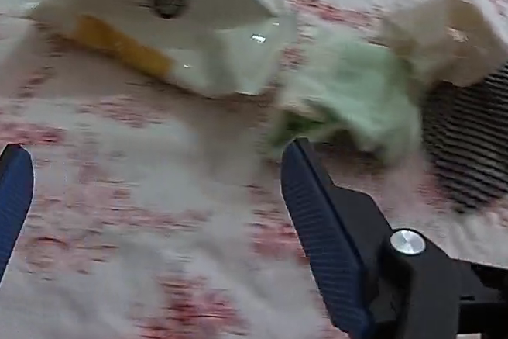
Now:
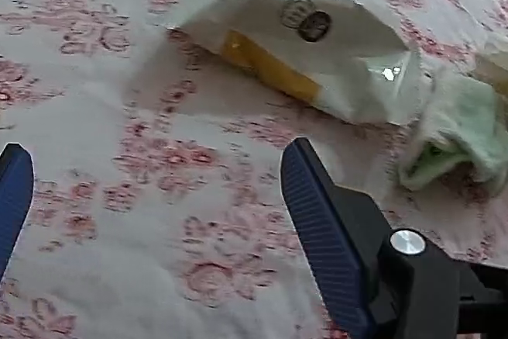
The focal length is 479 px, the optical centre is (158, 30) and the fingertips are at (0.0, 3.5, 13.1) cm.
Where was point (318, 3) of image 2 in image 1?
out of view
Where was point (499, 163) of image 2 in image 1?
[386, 129]
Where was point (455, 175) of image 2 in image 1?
[339, 144]
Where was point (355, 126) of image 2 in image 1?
[220, 100]
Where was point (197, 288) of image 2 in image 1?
[33, 261]
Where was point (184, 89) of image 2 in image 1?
[43, 75]
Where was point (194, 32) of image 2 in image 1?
[47, 19]
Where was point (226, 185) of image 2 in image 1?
[71, 162]
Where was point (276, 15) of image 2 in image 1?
out of view
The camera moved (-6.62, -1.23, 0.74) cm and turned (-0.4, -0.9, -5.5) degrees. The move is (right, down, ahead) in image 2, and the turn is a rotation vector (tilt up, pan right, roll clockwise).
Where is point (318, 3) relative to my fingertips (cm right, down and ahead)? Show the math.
In image 1: out of view, so can't triangulate
Depth by eye ≈ 22.0 cm
Right of the camera ≈ 7.7 cm
Down from the camera ≈ -1.3 cm
Offset = (right, down, depth) − fingertips = (7.7, -1.3, 22.0) − (0.0, 3.5, 13.1) = (7.7, -4.8, 8.9) cm
Between the fingers? no
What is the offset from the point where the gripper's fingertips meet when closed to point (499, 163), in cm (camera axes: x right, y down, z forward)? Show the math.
In image 1: (386, 129)
Lens distortion: too large to triangulate
Depth by eye ≈ 18.3 cm
Right of the camera ≈ 16.6 cm
Down from the camera ≈ 6.5 cm
Offset = (right, down, depth) − fingertips = (16.6, 6.5, 18.3) − (0.0, 3.5, 13.1) = (16.6, 3.0, 5.2) cm
Between the fingers? no
